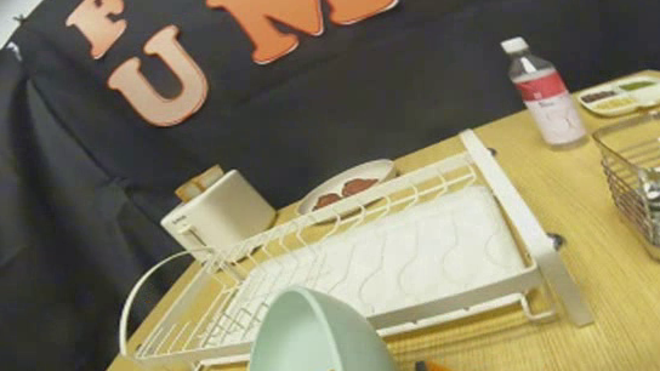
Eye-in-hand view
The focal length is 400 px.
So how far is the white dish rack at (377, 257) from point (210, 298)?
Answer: 32.1 cm.
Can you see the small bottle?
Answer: Yes.
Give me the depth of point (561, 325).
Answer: 22.1 cm.
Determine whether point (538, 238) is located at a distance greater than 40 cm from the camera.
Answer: No.
